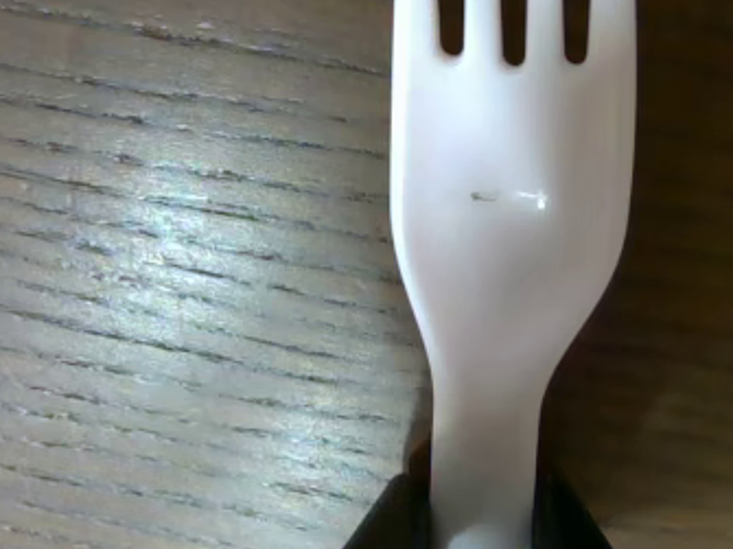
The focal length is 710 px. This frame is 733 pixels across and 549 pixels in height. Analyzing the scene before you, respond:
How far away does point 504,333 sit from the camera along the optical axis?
8.1 cm

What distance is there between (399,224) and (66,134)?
0.132ft

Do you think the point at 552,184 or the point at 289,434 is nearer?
the point at 552,184

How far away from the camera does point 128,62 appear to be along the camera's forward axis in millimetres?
83

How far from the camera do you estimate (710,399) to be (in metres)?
0.083

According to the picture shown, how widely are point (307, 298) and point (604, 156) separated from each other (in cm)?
4.0

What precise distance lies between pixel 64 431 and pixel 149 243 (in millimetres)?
34

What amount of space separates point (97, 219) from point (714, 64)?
0.073 m

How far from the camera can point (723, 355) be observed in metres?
0.080

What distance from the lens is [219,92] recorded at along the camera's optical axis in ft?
0.267

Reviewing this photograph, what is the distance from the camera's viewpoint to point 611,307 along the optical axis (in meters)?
0.081

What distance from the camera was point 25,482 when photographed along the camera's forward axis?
4.40 inches

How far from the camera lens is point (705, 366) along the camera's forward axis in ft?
0.266

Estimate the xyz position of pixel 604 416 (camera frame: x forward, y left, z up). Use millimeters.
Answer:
(87, -30, -18)

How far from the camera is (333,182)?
0.271ft

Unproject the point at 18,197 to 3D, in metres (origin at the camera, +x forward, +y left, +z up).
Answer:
(0.093, 0.041, 0.009)

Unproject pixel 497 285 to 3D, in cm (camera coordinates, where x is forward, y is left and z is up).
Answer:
(7.9, -1.5, -0.1)

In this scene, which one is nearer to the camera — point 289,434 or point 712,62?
point 712,62

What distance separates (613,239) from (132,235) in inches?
2.26
